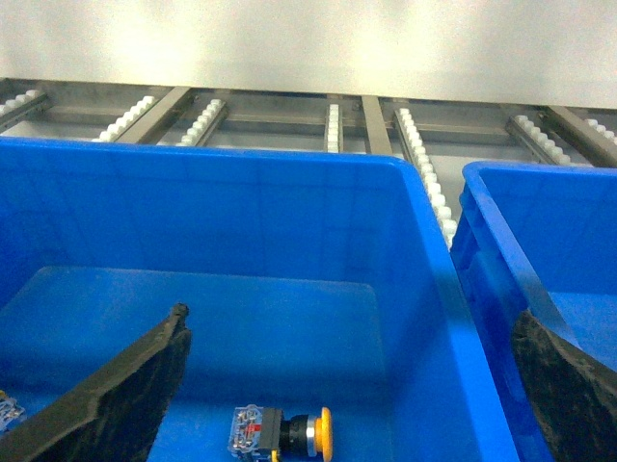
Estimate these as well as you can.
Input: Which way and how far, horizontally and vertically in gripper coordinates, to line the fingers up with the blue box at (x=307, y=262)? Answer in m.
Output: left 0.024 meters, down 0.171 meters
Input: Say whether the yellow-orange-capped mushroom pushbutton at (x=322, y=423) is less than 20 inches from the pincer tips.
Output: yes
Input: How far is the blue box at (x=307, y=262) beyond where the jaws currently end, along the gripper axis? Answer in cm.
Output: 29.3 centimeters
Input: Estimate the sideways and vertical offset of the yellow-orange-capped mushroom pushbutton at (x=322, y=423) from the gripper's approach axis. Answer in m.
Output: left 0.006 meters, down 0.198 meters
